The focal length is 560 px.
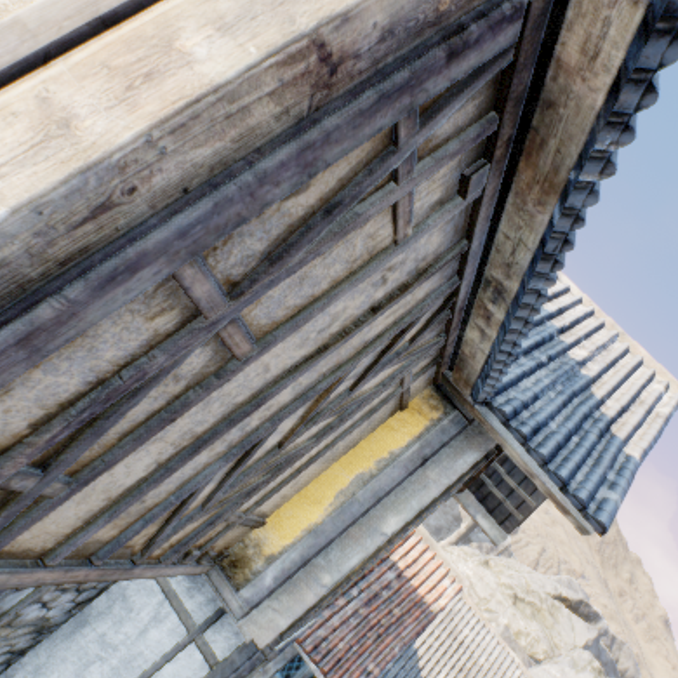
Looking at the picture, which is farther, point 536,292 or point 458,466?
point 458,466

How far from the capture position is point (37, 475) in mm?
2102

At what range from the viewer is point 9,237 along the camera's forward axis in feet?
4.48

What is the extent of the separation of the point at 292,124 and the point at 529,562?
269 ft

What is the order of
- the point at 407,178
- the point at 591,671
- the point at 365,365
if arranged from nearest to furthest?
the point at 407,178
the point at 365,365
the point at 591,671

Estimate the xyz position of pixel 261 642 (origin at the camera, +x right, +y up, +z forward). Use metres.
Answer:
(-0.69, -2.80, 5.12)

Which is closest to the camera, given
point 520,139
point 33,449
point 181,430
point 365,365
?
point 33,449

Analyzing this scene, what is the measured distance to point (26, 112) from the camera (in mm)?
1440

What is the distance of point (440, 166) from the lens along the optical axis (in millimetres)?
2264

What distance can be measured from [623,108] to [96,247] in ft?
5.78

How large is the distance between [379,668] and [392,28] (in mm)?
10589

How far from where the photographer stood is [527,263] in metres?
2.90

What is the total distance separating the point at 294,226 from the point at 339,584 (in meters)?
4.53

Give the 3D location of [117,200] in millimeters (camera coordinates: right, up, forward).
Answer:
(-560, 351, 1480)

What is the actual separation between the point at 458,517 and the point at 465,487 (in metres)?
43.3

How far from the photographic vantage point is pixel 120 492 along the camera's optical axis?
2.76m

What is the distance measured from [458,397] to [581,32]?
4.09 m

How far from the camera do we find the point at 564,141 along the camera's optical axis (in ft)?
7.00

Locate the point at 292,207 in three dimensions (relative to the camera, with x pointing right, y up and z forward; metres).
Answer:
(-0.15, 0.44, 1.91)

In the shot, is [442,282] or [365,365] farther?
[365,365]

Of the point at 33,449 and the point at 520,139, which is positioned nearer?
the point at 33,449

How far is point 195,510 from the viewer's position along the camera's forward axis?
3.72 meters

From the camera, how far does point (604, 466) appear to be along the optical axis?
5.36 meters
